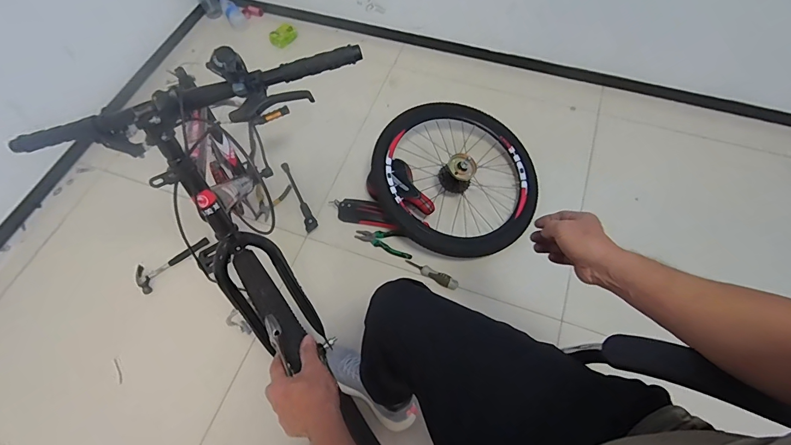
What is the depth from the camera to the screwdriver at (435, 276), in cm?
119.0
